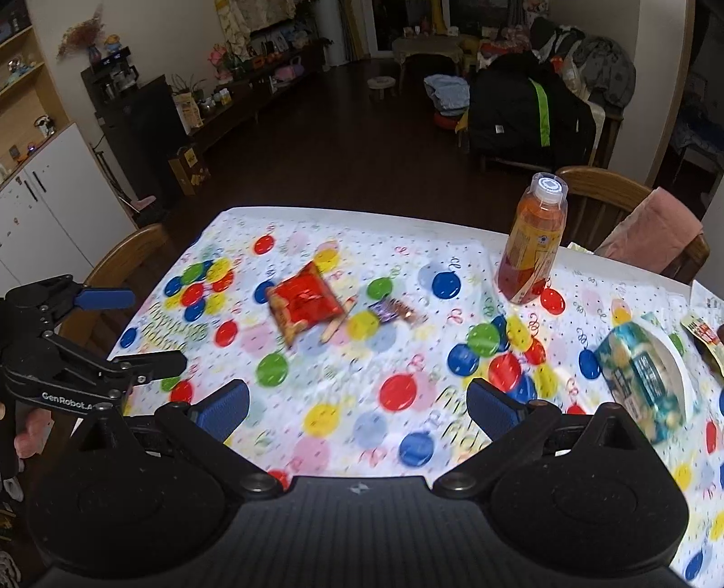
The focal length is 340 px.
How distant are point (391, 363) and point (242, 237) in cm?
37.7

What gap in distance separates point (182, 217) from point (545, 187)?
2209 mm

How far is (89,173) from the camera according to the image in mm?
1400

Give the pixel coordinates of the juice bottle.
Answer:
[533,244]

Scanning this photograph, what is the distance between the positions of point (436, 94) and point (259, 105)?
5.543 feet

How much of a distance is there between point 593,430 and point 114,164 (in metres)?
2.73

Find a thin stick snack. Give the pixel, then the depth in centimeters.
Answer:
(337, 324), 46.4 centimeters

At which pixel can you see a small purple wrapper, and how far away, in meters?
(391, 312), 0.452 meters

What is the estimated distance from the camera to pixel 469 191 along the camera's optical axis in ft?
5.67

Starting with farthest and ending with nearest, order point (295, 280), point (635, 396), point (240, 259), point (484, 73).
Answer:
1. point (484, 73)
2. point (240, 259)
3. point (295, 280)
4. point (635, 396)

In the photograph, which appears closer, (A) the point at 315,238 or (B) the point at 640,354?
(B) the point at 640,354

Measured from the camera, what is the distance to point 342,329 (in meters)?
0.46

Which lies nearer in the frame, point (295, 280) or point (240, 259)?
point (295, 280)

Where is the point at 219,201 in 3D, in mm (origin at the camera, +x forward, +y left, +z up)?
(2007, 905, 655)

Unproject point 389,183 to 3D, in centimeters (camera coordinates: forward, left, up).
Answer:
(185.0, -18.0, 67.5)

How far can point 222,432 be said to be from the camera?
96 millimetres

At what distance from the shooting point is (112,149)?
1.76 meters

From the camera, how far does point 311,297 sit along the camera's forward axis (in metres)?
0.43

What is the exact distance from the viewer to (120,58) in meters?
1.41

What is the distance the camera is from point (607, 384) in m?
0.35

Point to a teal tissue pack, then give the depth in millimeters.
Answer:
(642, 380), 276 millimeters

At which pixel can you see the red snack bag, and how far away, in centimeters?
(303, 301), 43.4 centimeters
